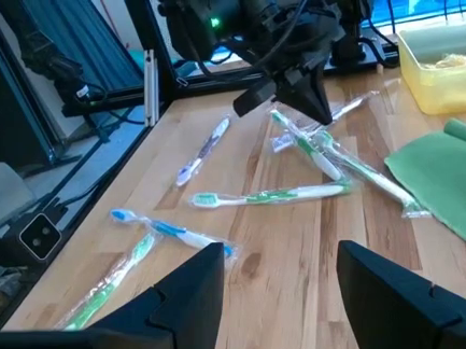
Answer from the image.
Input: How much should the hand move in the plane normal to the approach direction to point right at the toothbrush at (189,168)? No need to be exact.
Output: 101 millimeters left / 85 millimeters down
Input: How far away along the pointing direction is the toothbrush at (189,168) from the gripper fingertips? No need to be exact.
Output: Approximately 376 millimeters
